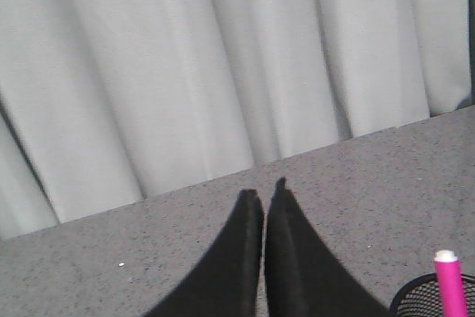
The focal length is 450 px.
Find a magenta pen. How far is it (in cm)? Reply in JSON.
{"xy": [448, 266], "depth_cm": 29.6}
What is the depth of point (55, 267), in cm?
50.6
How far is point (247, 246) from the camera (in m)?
0.083
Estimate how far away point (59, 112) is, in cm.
51.7
